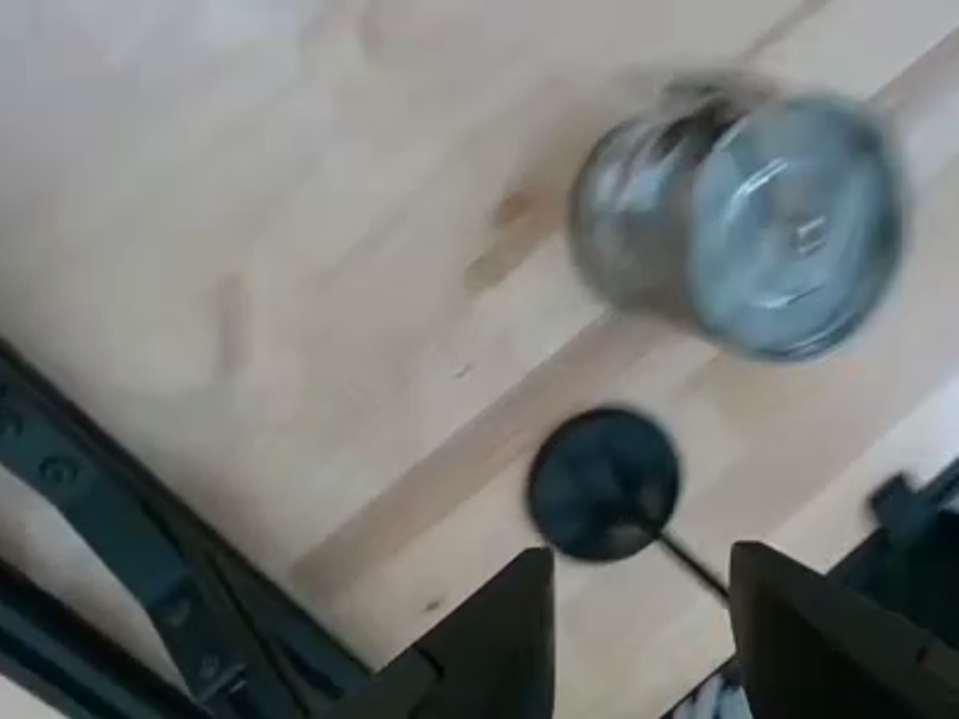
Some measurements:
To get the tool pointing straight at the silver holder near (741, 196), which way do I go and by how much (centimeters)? right by 3.6; up by 4.6
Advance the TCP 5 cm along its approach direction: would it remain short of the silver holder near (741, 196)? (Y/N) Y
